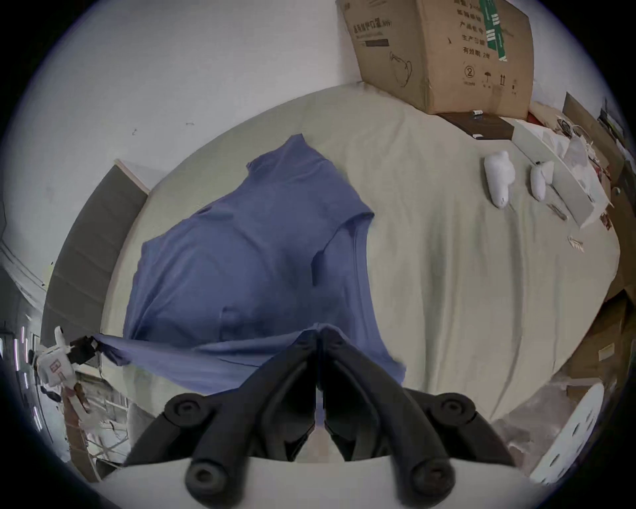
- point 286,387 range from camera (cm): 6
- camera depth of point 403,136 (cm): 32
- point 413,274 vs point 352,207 nearer: point 413,274
- distance camera to point 420,273 (cm): 19
